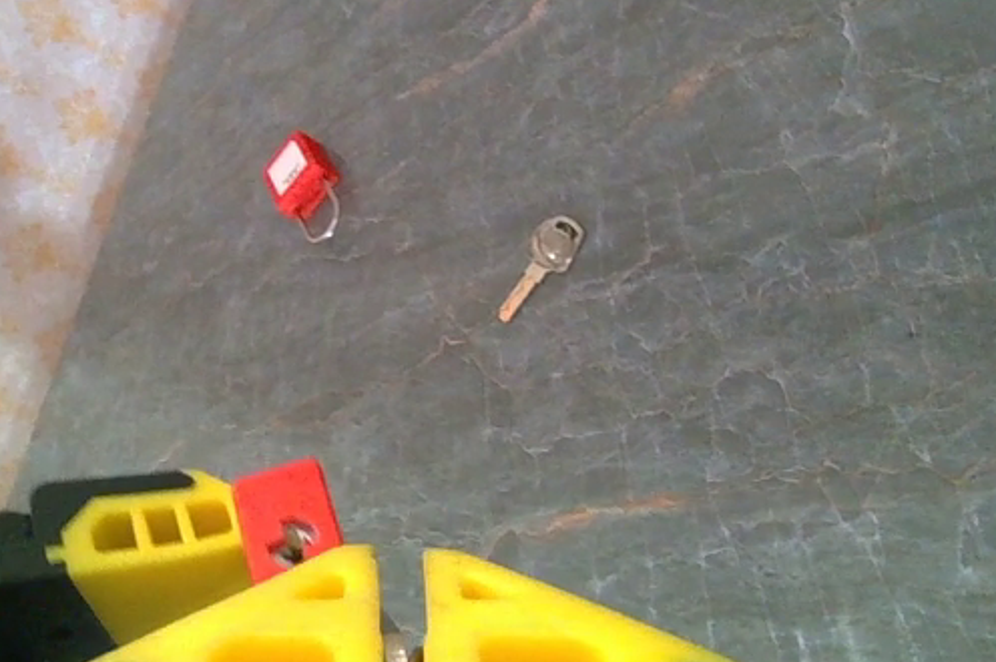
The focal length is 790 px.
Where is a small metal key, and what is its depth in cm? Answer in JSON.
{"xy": [553, 243], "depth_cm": 34.1}
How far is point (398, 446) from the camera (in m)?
0.365
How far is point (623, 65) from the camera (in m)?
0.350
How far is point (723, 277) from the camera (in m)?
0.283
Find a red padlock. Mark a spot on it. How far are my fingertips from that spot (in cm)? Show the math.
Where the fingertips would meet: pixel (410, 587), depth ≈ 9.3 cm
Red padlock: pixel (304, 177), depth ≈ 46.5 cm
Forward = object depth - fingertip depth = 46.5 - 9.3 = 37.2 cm
Right of the fingertips ≈ -6.2 cm
Down from the fingertips ≈ -10.3 cm
Total distance = √(forward² + right² + down²) = √(37.2² + (-6.2)² + (-10.3)²) = 39.1 cm
